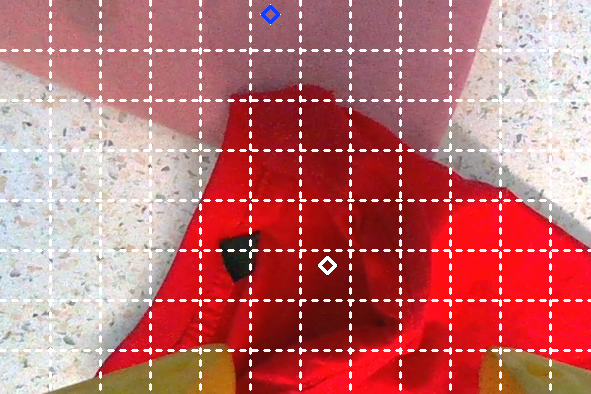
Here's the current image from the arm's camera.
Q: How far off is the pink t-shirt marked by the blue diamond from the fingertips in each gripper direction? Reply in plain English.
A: Should be 25 mm to the left, 64 mm up and 70 mm forward.
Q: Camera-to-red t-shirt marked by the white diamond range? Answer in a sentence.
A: It's about 158 mm away.
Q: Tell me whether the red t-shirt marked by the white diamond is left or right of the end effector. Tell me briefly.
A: The red t-shirt marked by the white diamond? left.
